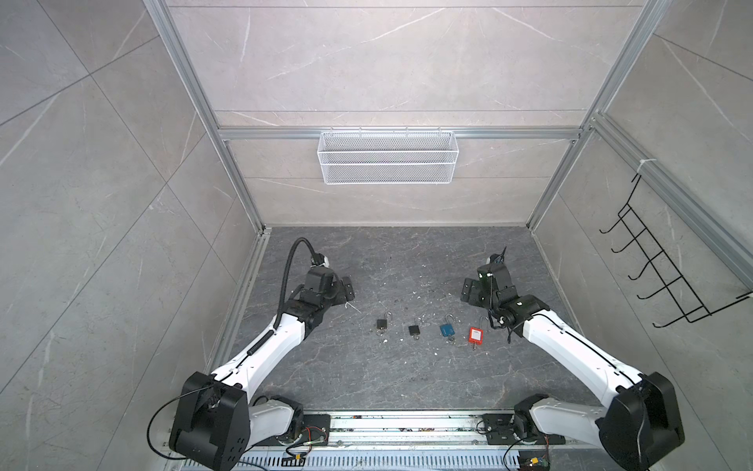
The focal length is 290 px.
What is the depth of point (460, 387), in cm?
82.4
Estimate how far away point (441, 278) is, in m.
1.066
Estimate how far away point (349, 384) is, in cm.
83.0
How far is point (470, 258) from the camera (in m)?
1.129
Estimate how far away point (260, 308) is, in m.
0.985
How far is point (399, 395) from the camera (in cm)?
80.8
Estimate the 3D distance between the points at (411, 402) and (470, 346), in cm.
25.1
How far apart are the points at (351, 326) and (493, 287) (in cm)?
49.0
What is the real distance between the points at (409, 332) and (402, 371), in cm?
12.4
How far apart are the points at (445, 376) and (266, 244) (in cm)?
83.9
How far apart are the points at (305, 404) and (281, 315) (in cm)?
37.5
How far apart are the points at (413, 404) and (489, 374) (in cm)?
24.4
